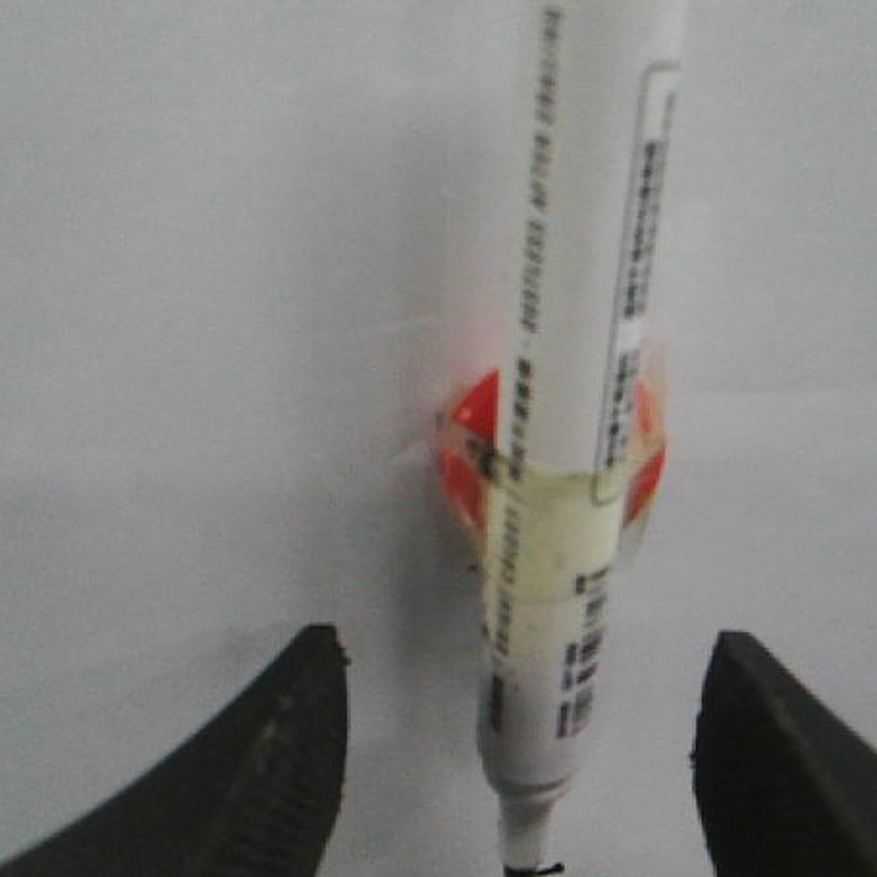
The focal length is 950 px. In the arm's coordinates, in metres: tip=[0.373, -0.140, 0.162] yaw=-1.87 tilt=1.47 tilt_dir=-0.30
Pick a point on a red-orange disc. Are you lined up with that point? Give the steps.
Red-orange disc: at (631, 440)
Spot straight below the gripper: (527, 694)
Offset right in the image ≈ 0.010 m
Offset up in the image ≈ 0.007 m
Image right, in the arm's axes = (cos(yaw), sin(yaw)) = (cos(-1.87), sin(-1.87)) = (-0.295, -0.956)
Image up, in the arm's axes = (-sin(yaw), cos(yaw)) = (0.956, -0.295)
Move = offset right × image right + offset up × image up = 0.010 × (-0.295, -0.956) + 0.007 × (0.956, -0.295) = (0.004, -0.012) m
Target = tip + move = (0.373, -0.140) + (0.004, -0.012) = (0.377, -0.152) m
Length of the move = √(0.004² + (-0.012)²) = 0.013 m
Lined up (within 0.02 m)? 0.013 < 0.02, so yes
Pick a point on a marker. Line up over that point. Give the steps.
Marker: at (569, 386)
Spot straight below the gripper: (527, 694)
Offset right in the image ≈ 0.002 m
Offset up in the image ≈ 0.000 m
Image right, in the arm's axes = (cos(yaw), sin(yaw)) = (cos(-1.87), sin(-1.87)) = (-0.295, -0.956)
Image up, in the arm's axes = (-sin(yaw), cos(yaw)) = (0.956, -0.295)
Move = offset right × image right + offset up × image up = 0.002 × (-0.295, -0.956) + 0.000 × (0.956, -0.295) = (-0.001, -0.002) m
Target = tip + move = (0.373, -0.140) + (-0.001, -0.002) = (0.372, -0.142) m
Length of the move = √((-0.001)² + (-0.002)²) = 0.002 m
Lined up already (within 0.02 m)? 0.002 < 0.02, so yes
